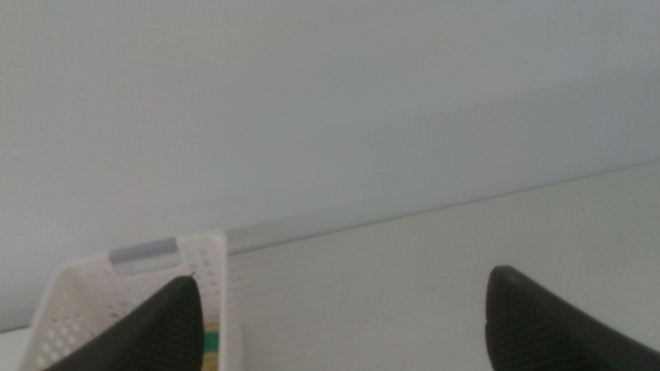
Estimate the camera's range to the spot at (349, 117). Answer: About 59.9 cm.
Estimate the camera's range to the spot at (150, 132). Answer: About 55.9 cm.
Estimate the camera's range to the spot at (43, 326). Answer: About 44.5 cm.
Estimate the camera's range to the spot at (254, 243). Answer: About 69.7 cm.
